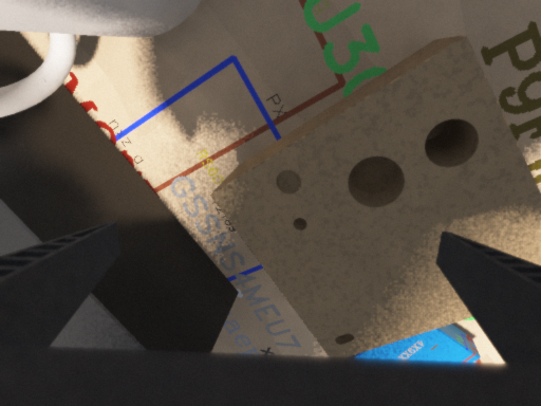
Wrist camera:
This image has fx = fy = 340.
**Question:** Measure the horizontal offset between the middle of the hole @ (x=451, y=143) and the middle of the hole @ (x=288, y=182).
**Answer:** 5.9 cm

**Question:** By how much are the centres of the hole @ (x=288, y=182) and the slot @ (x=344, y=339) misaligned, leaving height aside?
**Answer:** 8.0 cm

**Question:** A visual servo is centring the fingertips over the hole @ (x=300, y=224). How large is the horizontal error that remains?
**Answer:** 0.8 cm

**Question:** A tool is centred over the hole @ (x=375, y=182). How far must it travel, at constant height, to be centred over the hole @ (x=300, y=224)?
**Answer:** 3.4 cm

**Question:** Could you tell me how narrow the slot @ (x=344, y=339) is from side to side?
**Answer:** 0.5 cm

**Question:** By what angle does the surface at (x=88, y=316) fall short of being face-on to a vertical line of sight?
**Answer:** 0°

